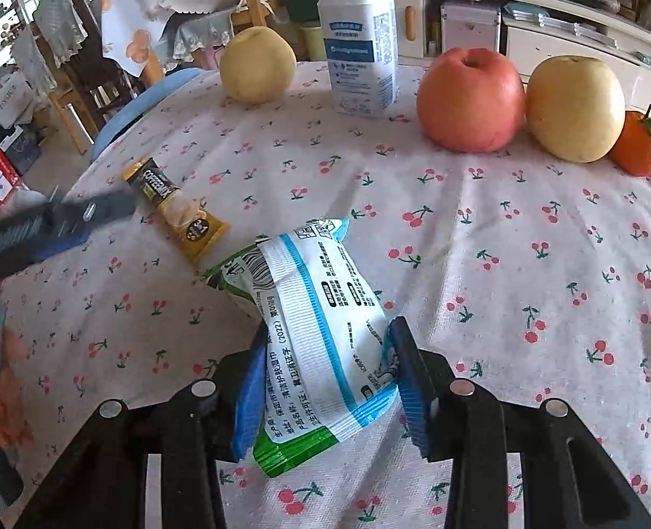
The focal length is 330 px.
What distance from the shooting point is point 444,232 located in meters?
0.168

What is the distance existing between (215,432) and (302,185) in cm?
17.1

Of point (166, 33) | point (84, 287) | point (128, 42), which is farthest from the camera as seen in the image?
point (166, 33)

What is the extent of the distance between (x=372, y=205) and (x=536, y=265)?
10.0cm

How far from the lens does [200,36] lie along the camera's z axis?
1.088 m

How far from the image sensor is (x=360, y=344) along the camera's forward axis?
0.106m

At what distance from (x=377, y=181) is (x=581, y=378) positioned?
6.45 inches

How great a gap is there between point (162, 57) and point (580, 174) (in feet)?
5.130

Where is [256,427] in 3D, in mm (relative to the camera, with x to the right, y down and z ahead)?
(-20, 47, 84)

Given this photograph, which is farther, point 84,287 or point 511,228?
point 84,287

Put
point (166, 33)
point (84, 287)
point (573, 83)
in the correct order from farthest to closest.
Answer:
point (166, 33), point (84, 287), point (573, 83)

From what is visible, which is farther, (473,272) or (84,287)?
(84,287)

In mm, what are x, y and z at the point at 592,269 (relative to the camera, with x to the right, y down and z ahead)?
(146, 5, 134)

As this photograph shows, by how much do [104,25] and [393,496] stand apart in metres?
1.469

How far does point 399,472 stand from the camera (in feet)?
0.355

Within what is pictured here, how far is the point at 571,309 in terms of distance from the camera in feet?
0.415

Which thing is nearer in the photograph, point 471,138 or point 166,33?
point 471,138

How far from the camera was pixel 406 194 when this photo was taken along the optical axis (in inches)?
7.43

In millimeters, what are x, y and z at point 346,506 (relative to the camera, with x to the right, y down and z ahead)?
(7, 97, 104)

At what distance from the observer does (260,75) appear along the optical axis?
26.1 cm

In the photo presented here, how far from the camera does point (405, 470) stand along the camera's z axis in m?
0.108

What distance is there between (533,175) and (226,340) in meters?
0.213

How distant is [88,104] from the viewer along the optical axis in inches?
45.67
